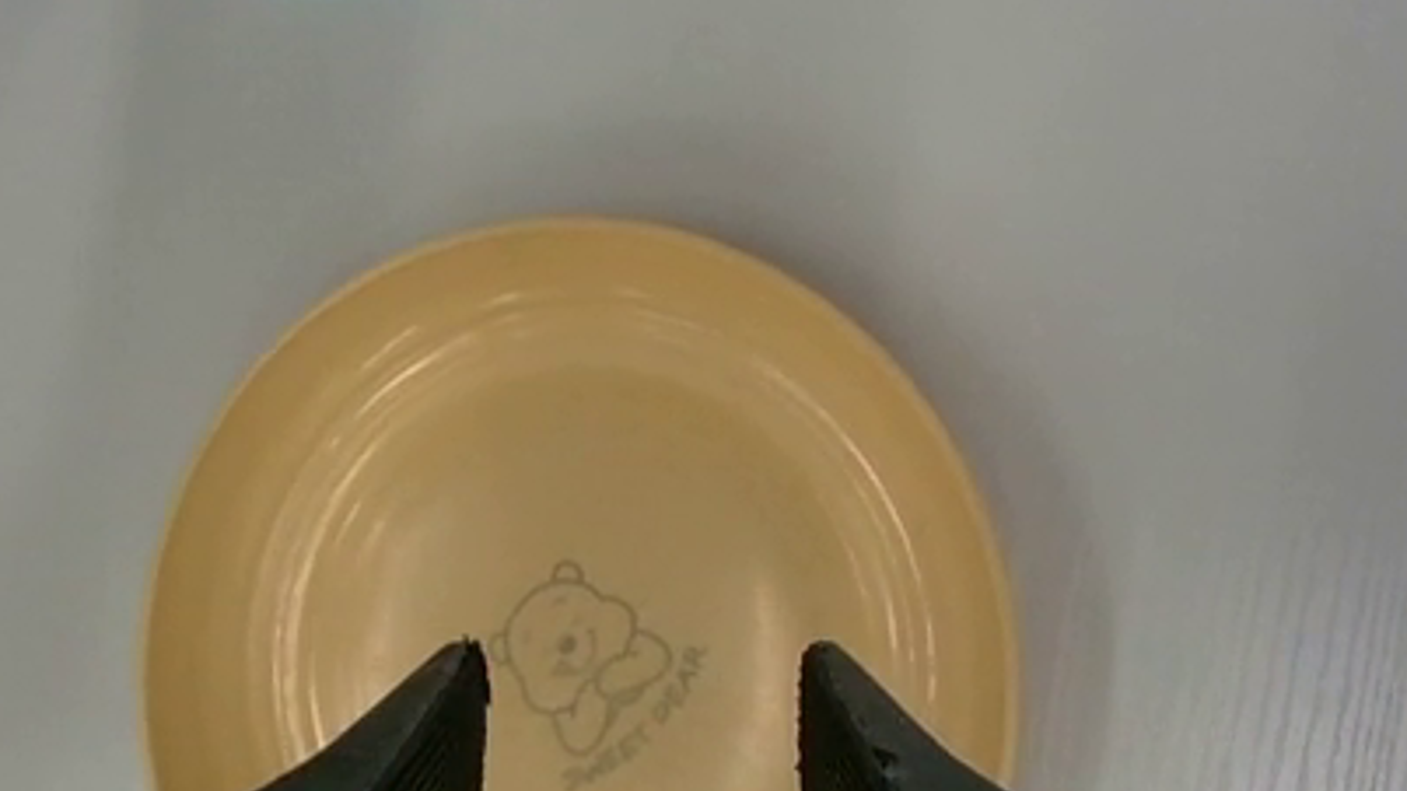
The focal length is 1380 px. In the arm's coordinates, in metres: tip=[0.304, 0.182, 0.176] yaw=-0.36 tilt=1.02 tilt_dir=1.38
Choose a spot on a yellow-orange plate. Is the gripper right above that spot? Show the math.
Yellow-orange plate: pixel (603, 449)
Spot straight below the gripper: (834, 659)
Offset right in the image ≈ -0.051 m
Offset up in the image ≈ 0.047 m
Image right, in the arm's axes = (cos(yaw), sin(yaw)) = (cos(-0.36), sin(-0.36)) = (0.936, -0.352)
Image up, in the arm's axes = (-sin(yaw), cos(yaw)) = (0.352, 0.936)
Move = offset right × image right + offset up × image up = -0.051 × (0.936, -0.352) + 0.047 × (0.352, 0.936) = (-0.031, 0.062) m
New position = tip + move = (0.304, 0.182) + (-0.031, 0.062) = (0.273, 0.244) m
Distance to move = √((-0.031)² + 0.062²) = 0.069 m
Lined up (within 0.02 m)? 0.069 ≥ 0.02, so no
